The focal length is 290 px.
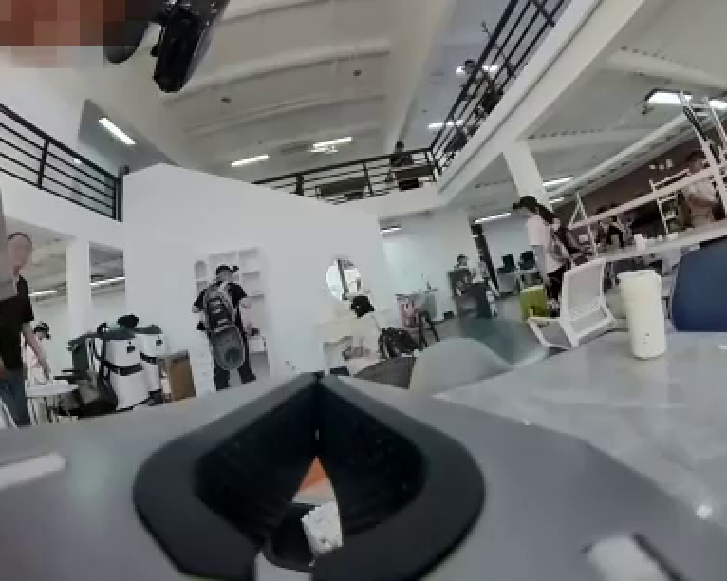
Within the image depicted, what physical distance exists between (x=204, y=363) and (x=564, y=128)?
6035 mm

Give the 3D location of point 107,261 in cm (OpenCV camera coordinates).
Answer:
(-453.0, -33.9, 392.0)

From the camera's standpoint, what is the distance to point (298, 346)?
360.1 centimetres

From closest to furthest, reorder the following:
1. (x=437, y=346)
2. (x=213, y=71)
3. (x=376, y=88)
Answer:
(x=437, y=346)
(x=213, y=71)
(x=376, y=88)

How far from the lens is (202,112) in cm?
526.8

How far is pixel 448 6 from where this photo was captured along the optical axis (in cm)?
300.9

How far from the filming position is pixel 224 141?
6518 mm

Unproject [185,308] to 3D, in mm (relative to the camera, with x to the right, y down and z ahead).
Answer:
(-2364, 317, 3431)

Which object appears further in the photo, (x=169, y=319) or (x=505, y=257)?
(x=505, y=257)

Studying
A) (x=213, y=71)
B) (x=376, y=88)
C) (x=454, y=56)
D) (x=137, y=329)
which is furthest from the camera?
(x=376, y=88)

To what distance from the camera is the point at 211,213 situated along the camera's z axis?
3.545 meters

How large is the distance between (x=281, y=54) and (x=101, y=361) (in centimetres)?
615.9

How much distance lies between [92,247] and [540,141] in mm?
6669

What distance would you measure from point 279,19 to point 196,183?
3549 millimetres

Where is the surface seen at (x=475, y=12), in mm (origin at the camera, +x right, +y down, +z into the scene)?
(2487, -5336, 3969)

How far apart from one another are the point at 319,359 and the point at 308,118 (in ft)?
20.316

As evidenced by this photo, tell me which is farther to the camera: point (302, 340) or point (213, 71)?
point (213, 71)

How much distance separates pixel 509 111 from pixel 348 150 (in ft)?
20.979

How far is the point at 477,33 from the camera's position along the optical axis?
451.4 cm

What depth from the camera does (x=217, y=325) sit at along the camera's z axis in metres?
2.516

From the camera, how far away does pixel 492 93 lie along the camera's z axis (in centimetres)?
323.5

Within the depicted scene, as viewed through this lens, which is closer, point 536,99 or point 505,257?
point 536,99

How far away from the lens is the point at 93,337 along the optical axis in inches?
84.30
